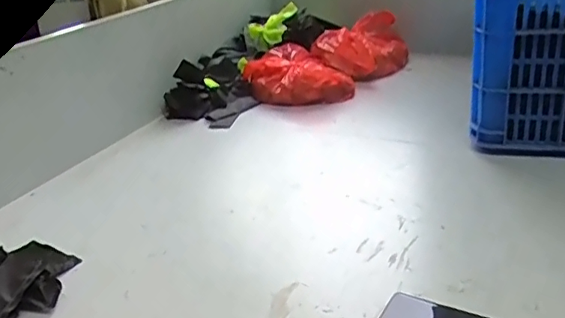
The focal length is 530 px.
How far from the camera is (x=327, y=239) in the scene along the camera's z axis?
2.327 feet

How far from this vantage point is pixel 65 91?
1.261m

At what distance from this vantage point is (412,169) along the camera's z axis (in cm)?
85.7

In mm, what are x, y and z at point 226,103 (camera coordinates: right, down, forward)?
(-126, -126, 1206)

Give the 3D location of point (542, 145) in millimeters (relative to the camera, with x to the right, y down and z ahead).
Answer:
(402, -20, 823)

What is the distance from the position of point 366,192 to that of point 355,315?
0.263 metres

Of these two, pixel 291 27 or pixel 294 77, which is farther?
pixel 291 27

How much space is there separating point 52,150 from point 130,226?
0.599m

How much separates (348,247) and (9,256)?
45.4 centimetres

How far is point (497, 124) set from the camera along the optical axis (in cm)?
82.9

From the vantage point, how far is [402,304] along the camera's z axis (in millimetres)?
571

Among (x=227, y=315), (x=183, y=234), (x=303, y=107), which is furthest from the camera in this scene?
(x=303, y=107)

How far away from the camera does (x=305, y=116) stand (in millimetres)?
1105

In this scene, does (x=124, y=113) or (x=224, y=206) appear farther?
(x=124, y=113)

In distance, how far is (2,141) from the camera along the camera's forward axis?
1.269 meters

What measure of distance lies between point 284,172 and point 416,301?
15.75 inches

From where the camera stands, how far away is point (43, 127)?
4.192 feet

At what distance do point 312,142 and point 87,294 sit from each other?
1.623ft

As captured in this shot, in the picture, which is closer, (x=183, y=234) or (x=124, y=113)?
(x=183, y=234)

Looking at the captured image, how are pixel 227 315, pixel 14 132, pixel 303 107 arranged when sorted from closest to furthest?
pixel 227 315
pixel 303 107
pixel 14 132

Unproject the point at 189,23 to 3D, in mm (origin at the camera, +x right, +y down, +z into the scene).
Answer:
(-220, -319, 1258)

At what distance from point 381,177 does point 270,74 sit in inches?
17.99

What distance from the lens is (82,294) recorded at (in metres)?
0.672
